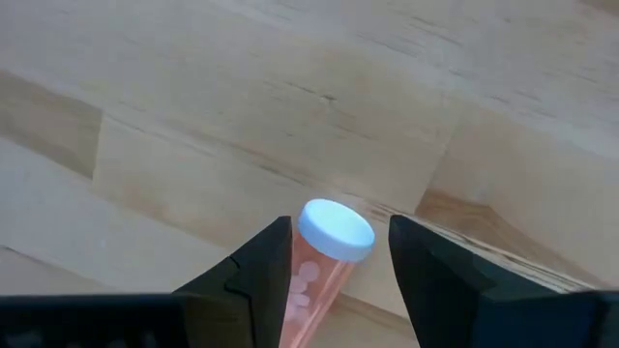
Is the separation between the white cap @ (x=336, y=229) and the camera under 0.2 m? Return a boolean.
true
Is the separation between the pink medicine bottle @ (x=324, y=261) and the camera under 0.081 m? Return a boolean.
false
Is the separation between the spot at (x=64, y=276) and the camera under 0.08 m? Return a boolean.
false
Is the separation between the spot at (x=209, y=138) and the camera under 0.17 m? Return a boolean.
true
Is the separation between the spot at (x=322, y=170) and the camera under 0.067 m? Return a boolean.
false
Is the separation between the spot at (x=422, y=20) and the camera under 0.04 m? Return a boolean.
false
